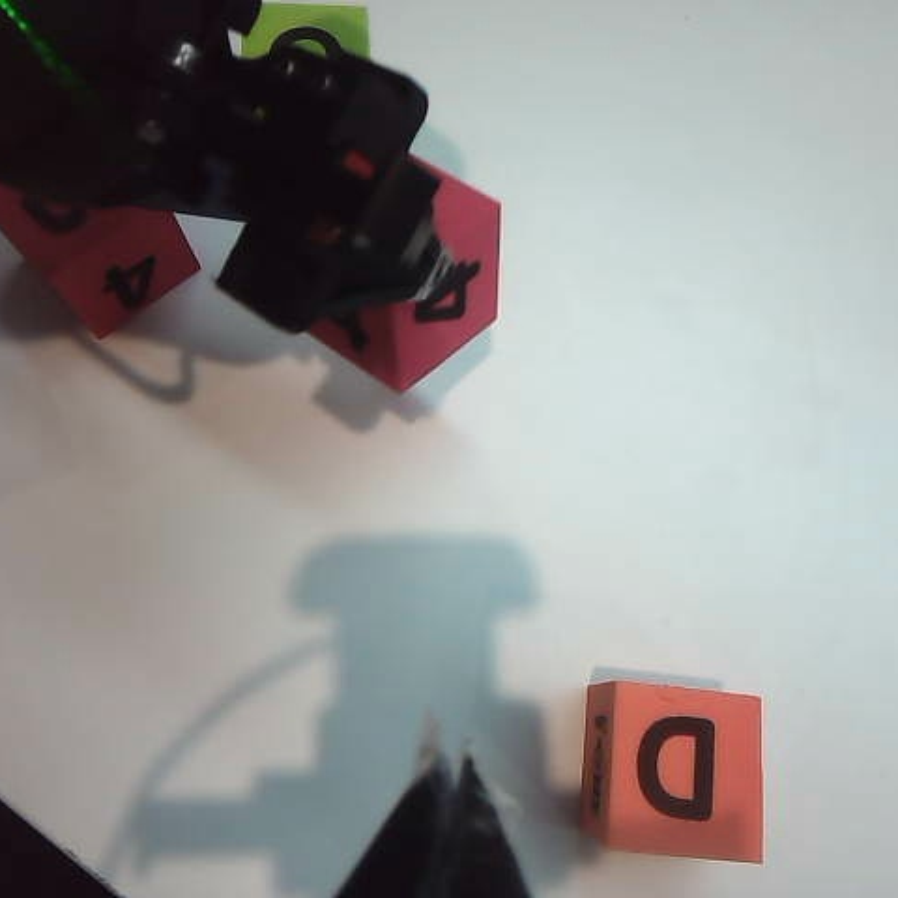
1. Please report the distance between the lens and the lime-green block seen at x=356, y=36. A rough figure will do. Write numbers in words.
Three hundred forty-six millimetres.
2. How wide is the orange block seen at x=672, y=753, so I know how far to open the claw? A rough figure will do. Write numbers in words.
Sixty-one millimetres.
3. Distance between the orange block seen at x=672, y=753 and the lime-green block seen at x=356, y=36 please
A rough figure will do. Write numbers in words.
Two hundred ninety-eight millimetres.
